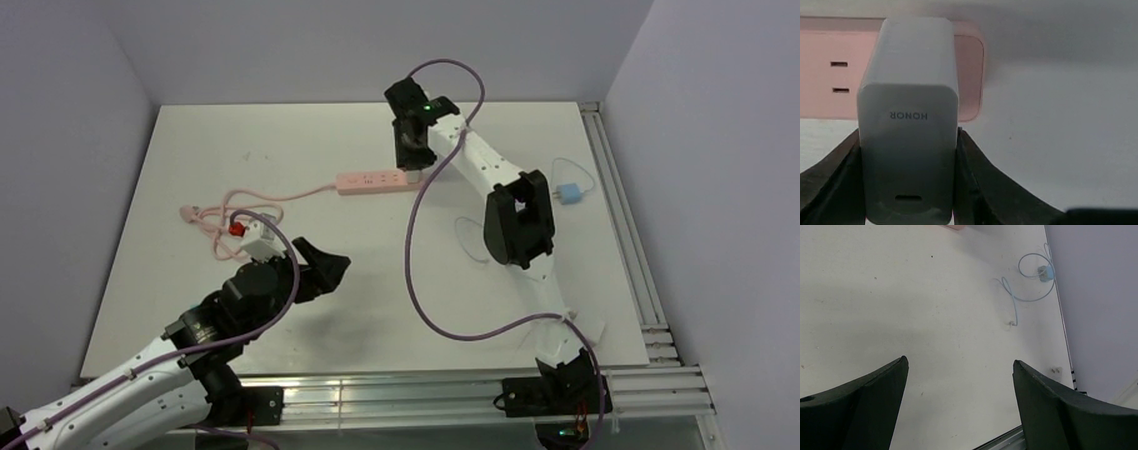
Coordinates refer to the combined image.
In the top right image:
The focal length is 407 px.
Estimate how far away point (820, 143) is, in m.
0.224
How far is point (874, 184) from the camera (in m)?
0.127
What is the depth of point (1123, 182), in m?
0.227
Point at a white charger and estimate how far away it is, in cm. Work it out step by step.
Location: (907, 99)
Endpoints: (858, 122), (957, 122)
Apparent span = 957 − 858 = 99 px
Real span ≈ 2.9 cm
Depth = focal length × real span / apparent span = 407 × 2.9 / 99 = 11.9 cm
